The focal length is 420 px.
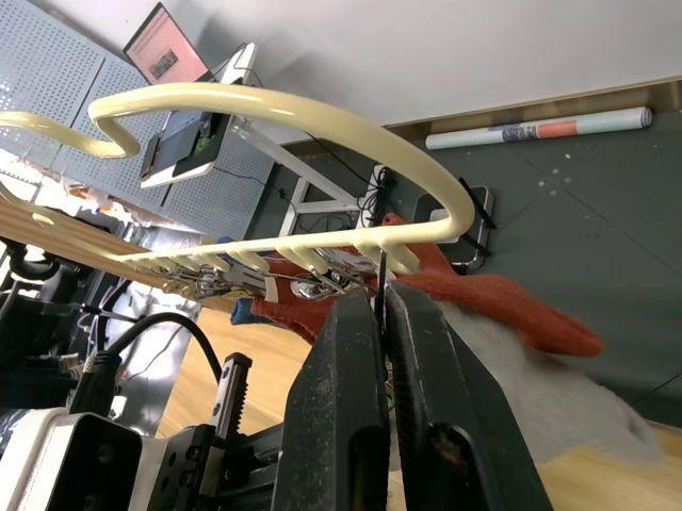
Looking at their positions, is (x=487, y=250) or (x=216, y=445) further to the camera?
(x=487, y=250)

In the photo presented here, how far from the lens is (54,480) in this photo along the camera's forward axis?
137 mm

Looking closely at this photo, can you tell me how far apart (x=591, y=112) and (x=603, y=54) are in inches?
6.73

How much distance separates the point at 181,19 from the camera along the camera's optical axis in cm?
125.1

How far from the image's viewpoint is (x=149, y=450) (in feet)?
0.603

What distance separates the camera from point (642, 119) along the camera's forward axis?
966 mm

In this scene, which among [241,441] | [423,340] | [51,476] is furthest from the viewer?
[241,441]

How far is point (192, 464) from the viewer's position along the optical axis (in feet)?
0.559

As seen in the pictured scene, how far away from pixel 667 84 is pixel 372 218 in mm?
799

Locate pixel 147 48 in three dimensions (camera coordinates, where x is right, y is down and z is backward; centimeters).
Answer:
(-58.9, -62.1, -125.2)

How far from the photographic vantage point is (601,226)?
955 mm

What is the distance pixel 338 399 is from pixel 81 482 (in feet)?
0.457

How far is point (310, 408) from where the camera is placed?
0.205 feet

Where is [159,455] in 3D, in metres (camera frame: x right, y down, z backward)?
(-0.082, 0.092, -0.185)

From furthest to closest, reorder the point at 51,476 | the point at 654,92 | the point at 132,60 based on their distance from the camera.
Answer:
1. the point at 132,60
2. the point at 654,92
3. the point at 51,476

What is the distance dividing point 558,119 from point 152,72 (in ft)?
3.984

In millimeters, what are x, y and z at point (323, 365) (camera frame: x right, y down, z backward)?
(-3, 19, -69)

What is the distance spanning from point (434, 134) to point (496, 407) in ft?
4.456

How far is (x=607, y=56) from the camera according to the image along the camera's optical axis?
2.975 ft

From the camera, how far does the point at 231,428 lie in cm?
19.9

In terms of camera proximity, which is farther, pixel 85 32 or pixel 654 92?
pixel 85 32

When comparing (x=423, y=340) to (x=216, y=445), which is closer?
(x=423, y=340)

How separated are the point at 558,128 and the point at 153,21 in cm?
115.1
